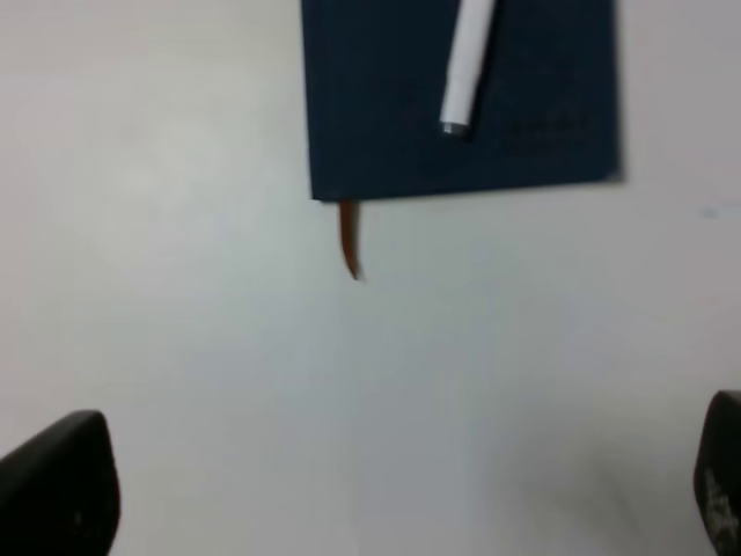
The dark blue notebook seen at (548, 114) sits 35.5 cm from the camera.
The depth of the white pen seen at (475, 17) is 34.5 cm.
